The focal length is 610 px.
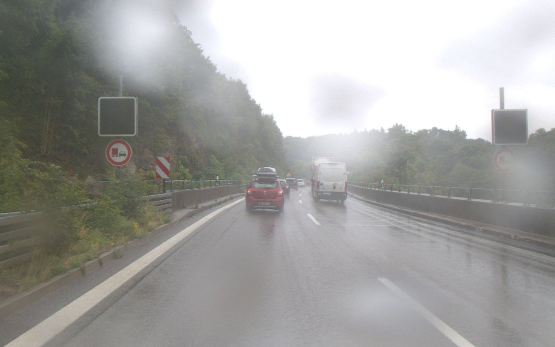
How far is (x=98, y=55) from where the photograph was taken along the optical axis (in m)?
17.2

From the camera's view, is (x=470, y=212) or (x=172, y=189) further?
(x=470, y=212)

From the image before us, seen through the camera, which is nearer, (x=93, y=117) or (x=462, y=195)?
(x=93, y=117)

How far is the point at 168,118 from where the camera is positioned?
58.3 feet

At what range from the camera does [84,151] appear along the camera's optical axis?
17.4 metres

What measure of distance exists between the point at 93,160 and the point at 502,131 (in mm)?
12178

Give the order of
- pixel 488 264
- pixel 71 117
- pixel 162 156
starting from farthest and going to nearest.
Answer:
1. pixel 162 156
2. pixel 488 264
3. pixel 71 117

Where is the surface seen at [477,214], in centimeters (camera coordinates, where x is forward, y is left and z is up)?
(1946, -643, -127)

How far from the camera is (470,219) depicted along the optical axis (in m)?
19.6

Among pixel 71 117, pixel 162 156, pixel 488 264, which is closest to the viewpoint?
pixel 71 117

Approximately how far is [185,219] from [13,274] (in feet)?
31.9

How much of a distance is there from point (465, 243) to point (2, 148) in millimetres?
14434

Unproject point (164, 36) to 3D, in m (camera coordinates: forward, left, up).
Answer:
(17.61, 3.28, 3.78)

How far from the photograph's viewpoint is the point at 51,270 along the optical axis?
26.7 ft

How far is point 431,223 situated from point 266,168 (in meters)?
8.40

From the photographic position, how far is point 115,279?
29.9 ft

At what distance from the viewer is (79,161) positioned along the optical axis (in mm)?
17411

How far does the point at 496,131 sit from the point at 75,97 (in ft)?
42.2

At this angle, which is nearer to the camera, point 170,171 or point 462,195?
point 462,195

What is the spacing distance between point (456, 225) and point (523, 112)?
487 cm

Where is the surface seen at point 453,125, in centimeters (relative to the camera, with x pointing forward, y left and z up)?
(1983, -576, 150)

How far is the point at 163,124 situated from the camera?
1779 centimetres

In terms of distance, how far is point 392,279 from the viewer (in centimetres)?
944
